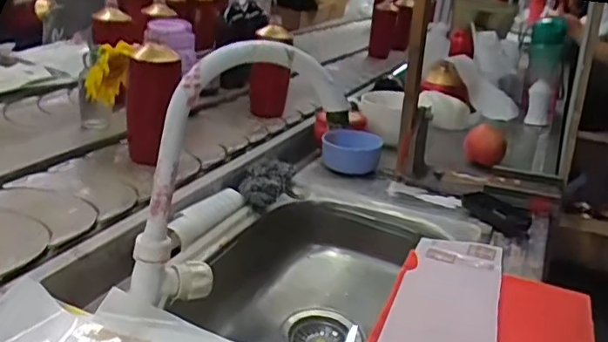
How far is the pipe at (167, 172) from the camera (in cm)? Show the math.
Opposite edges: (129, 292), (340, 89)
Physical span: about 29.2 cm
Span in the image = sqrt((340 - 129)^2 + (292 - 89)^2) = 293 px
Focal length: about 570 px
Depth = focal length * physical span / span in the image = 570 * 29.2 / 293 = 56.8 cm
